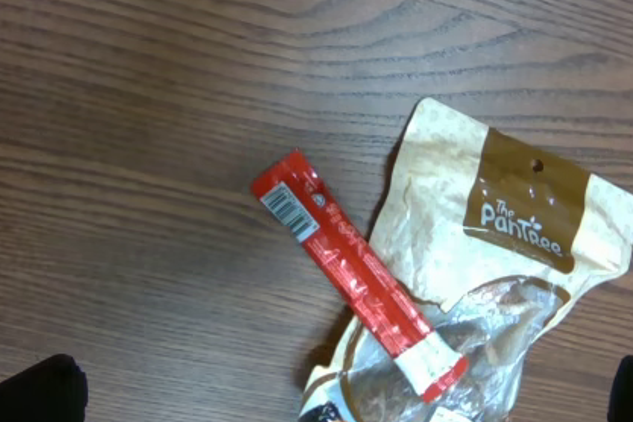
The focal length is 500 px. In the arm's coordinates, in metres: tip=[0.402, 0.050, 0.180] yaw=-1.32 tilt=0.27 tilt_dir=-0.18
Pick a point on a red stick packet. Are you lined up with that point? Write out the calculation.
Red stick packet: at (289, 190)
Spot straight below the gripper: (301, 202)
Error right in the picture ~ -0.007 m
Error up in the picture ~ 0.007 m
Picture right, in the arm's axes = (cos(yaw), sin(yaw)) = (cos(-1.32), sin(-1.32)) = (0.248, -0.969)
Picture up, in the arm's axes = (-sin(yaw), cos(yaw)) = (0.969, 0.248)
Move = error right * picture right + error up * picture up = -0.007 * (0.248, -0.969) + 0.007 * (0.969, 0.248) = (0.005, 0.009) m
Goal = tip + move = (0.402, 0.050) + (0.005, 0.009) = (0.407, 0.059) m
Distance to move = sqrt(0.005**2 + 0.009**2) = 0.010 m
Lined up (within 0.02 m)? 0.010 < 0.02, so yes
